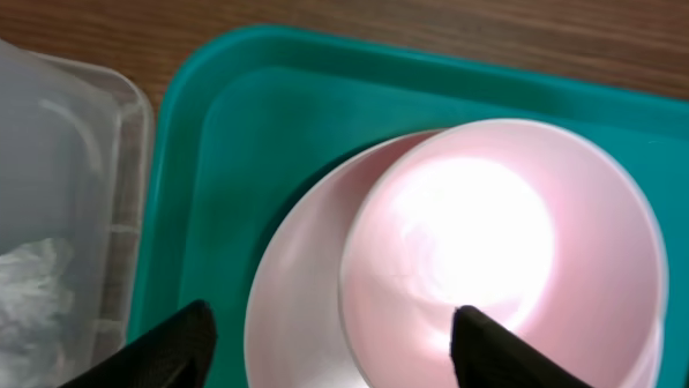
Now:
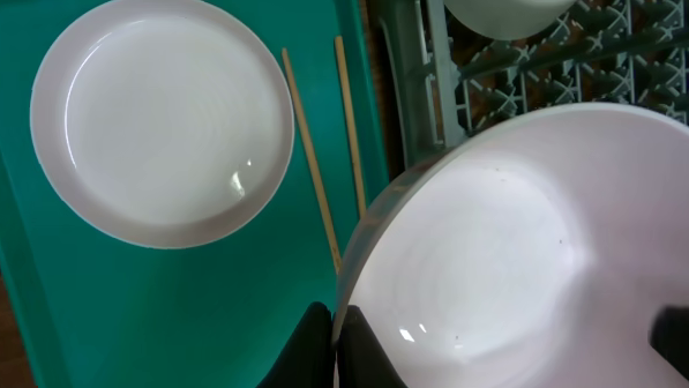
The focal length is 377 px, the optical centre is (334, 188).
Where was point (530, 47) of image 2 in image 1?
out of view
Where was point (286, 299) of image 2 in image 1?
out of view
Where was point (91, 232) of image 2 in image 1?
out of view
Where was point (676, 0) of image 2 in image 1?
out of view
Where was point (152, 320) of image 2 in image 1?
out of view
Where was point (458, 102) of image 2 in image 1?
out of view
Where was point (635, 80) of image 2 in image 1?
out of view
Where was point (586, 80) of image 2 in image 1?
out of view
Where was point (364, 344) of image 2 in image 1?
on the gripper
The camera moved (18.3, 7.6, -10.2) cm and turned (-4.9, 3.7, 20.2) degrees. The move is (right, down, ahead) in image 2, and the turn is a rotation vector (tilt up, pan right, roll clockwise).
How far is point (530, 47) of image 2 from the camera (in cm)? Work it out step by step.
In image 1: out of view, so can't triangulate
Depth by eye ≈ 30.5 cm
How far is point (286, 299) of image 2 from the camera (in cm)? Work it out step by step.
In image 1: out of view, so can't triangulate
Depth by eye ≈ 32.6 cm
